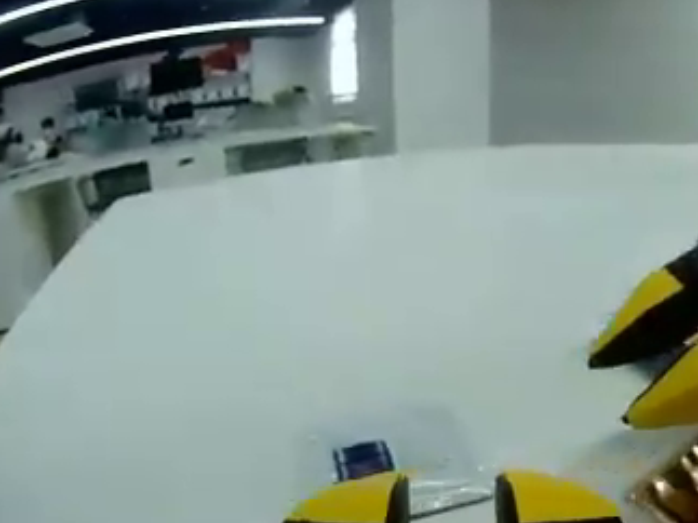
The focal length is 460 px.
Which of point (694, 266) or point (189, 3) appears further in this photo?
point (189, 3)

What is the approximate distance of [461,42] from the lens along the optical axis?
2608 mm

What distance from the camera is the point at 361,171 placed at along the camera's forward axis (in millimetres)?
811

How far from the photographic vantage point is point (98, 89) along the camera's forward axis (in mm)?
4538

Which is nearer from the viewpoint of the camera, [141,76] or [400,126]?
[400,126]

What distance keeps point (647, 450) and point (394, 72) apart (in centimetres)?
271.4

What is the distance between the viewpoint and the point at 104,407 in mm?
190

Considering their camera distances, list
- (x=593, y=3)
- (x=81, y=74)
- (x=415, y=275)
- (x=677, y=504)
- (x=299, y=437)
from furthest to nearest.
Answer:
(x=81, y=74)
(x=593, y=3)
(x=415, y=275)
(x=299, y=437)
(x=677, y=504)

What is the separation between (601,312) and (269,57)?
5.545m

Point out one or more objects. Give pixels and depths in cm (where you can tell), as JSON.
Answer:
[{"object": "small clear sachet", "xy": [390, 450]}, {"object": "white table", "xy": [269, 305], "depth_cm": 30.0}]

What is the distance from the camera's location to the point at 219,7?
4663 mm

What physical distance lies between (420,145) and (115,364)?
2713 millimetres

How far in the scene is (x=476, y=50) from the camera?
2.648m

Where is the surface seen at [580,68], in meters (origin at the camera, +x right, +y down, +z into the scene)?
(1.492, -1.322, 2.589)

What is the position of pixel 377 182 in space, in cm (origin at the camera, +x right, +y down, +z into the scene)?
(4.2, -12.1, 70.1)

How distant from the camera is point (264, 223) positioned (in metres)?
0.499

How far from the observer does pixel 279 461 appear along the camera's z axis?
16.4 cm

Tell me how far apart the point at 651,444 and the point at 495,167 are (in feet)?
2.278
